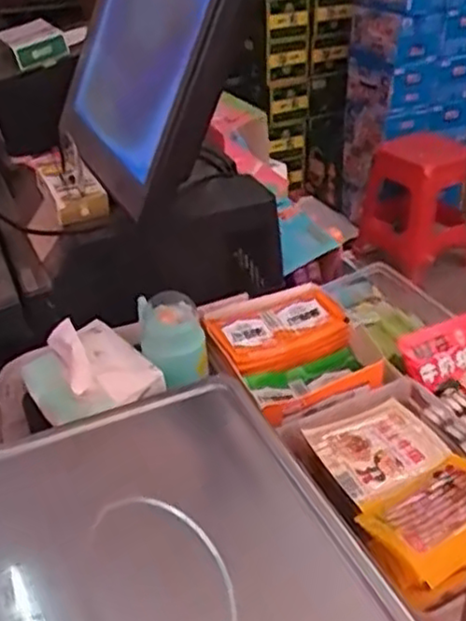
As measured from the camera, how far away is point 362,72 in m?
2.691

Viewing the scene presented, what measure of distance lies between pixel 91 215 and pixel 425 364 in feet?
1.212

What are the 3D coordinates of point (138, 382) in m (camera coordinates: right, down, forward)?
(-0.082, 0.062, 0.610)

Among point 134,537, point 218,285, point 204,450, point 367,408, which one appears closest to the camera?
point 134,537

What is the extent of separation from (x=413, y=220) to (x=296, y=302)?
1884 millimetres

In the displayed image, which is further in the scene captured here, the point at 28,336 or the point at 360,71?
the point at 360,71

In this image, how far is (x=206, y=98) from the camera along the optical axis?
599mm

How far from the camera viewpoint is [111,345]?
0.659m

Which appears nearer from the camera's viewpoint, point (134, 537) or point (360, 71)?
point (134, 537)

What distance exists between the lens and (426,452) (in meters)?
0.577

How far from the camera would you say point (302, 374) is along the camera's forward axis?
0.717 metres

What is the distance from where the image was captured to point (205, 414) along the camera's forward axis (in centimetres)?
57.3

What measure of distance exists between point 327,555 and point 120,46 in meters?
0.594

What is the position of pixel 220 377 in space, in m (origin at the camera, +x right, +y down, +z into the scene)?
(-0.010, 0.056, 0.589)

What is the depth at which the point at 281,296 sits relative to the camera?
0.757 metres

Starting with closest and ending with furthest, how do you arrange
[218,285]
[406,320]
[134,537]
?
[134,537], [218,285], [406,320]

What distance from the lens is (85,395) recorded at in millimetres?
587

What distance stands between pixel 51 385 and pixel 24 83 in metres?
0.881

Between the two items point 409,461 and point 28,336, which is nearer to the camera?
point 409,461

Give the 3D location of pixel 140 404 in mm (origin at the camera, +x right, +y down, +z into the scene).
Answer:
(-76, 77, 575)

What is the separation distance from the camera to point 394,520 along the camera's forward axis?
1.696ft

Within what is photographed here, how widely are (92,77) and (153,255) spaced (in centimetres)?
26.1

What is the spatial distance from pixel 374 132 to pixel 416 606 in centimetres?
238.2
